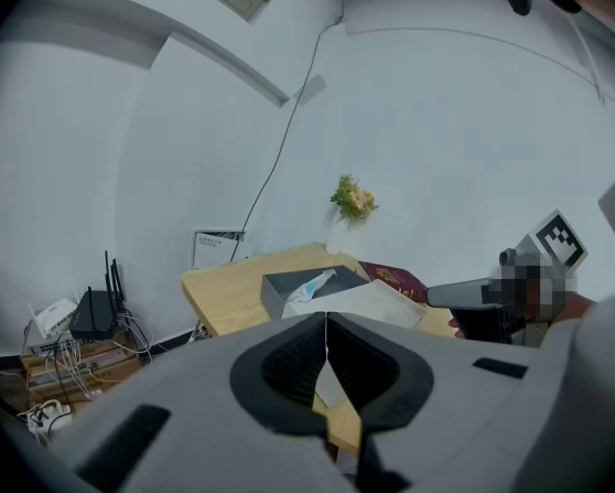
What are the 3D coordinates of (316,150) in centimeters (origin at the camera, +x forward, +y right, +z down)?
(78.0, 4.2, -49.8)

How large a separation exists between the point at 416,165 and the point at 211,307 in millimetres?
790

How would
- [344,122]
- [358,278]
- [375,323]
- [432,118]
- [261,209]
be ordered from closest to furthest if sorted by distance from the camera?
[375,323], [358,278], [432,118], [344,122], [261,209]

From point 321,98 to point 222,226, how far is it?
2.948 ft

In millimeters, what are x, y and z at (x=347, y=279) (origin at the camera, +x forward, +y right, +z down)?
(442, 108, 91)

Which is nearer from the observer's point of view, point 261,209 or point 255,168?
point 255,168

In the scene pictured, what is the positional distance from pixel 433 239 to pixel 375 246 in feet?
0.781

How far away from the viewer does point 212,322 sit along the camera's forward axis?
258 mm

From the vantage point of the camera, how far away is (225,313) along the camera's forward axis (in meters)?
0.287

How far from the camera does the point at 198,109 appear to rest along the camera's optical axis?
0.484 meters

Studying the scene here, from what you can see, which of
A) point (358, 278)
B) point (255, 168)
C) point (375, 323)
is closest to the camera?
point (375, 323)

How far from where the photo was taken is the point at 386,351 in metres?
0.059

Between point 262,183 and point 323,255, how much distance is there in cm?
58.1

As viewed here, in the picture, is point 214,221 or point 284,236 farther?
point 284,236

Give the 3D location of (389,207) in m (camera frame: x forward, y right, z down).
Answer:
(0.618, 0.335, -0.156)

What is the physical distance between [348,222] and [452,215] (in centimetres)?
41.1

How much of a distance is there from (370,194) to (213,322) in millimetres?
659

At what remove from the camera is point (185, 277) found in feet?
1.117

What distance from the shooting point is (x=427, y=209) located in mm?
535

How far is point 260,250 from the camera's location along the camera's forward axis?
105.5cm

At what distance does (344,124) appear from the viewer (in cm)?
68.0

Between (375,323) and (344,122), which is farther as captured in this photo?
(344,122)

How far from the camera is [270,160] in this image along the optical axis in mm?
895
